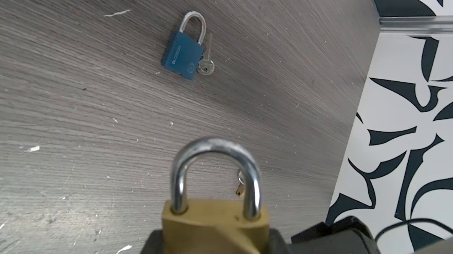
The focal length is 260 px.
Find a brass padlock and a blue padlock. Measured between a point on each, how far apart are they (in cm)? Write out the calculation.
Brass padlock: at (214, 232), depth ≈ 8.2 cm
Blue padlock: at (181, 60), depth ≈ 25.1 cm
Difference in the image plane ≈ 8.2 cm
Depth difference = 25.1 - 8.2 = 16.9 cm
Straight-line distance = √(difference in the image plane² + depth difference²) = √(8.2² + 16.9²) = 18.8 cm
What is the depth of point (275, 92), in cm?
40.3
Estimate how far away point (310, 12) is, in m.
0.436
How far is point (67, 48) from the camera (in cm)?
19.3
